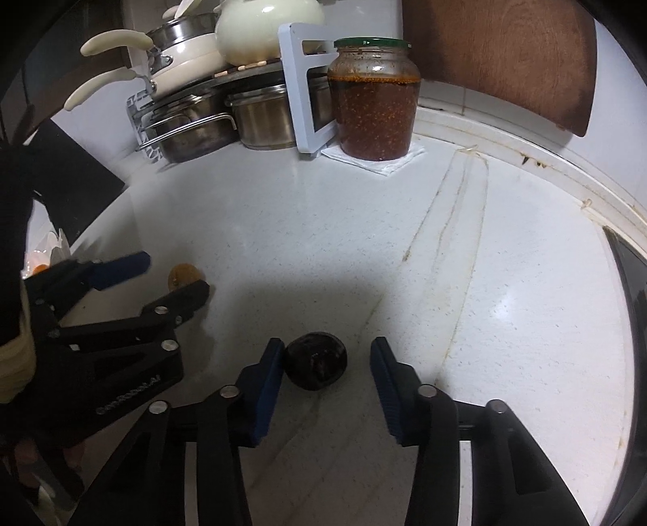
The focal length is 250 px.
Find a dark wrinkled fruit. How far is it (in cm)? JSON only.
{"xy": [316, 360], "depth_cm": 10.6}
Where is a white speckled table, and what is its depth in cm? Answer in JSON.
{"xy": [324, 226], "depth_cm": 19.5}
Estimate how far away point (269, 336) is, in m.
0.139
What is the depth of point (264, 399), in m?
0.076
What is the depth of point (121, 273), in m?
0.131
